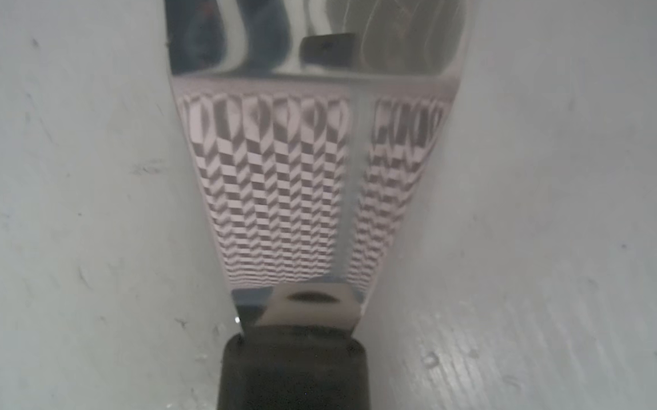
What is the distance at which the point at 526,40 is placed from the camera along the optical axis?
0.086 m

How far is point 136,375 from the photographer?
8.4 cm

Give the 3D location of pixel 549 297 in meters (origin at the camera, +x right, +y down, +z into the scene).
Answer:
(0.046, 0.019, 0.092)

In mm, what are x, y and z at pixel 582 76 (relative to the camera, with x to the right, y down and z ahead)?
(47, -22, 87)

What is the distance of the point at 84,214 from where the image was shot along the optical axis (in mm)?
80

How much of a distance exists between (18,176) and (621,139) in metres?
0.128

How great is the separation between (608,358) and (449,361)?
0.034m

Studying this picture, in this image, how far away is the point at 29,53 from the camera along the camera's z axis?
0.075 m

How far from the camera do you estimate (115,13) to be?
0.250 ft

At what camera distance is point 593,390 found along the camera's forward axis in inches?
3.77

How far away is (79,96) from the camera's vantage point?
7.7 cm

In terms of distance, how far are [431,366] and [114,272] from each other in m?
0.076

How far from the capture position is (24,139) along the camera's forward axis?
77mm

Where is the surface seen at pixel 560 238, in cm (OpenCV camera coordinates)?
(4.7, 0.7, 9.1)

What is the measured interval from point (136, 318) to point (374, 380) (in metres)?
0.057

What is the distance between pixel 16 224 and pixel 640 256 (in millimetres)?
137

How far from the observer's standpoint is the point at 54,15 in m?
0.075

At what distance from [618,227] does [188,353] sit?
0.312 ft
